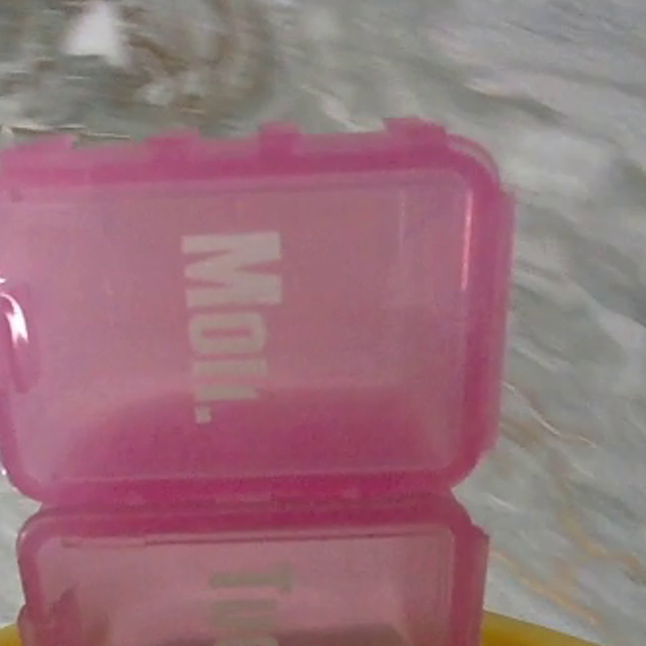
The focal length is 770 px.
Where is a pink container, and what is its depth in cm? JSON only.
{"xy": [236, 342], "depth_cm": 6.0}
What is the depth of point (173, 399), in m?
0.06
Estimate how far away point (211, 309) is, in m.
0.06
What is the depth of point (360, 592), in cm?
6.5
